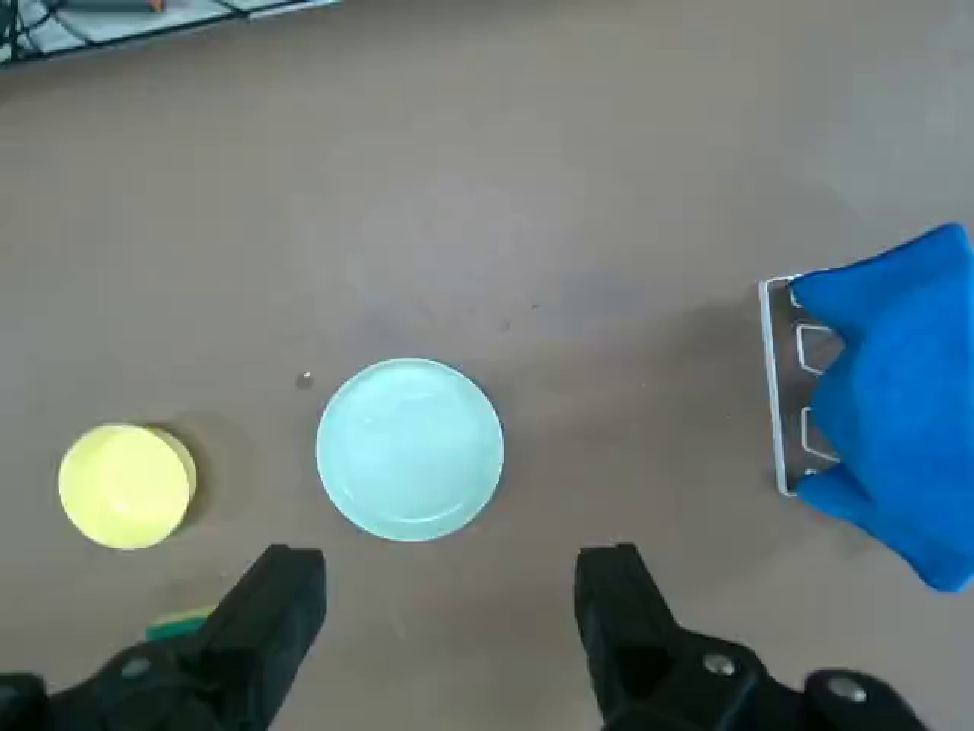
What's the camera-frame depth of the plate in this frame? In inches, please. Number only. 23.4
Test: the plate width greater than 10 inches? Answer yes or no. No.
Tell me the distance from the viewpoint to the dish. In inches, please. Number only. 23.0
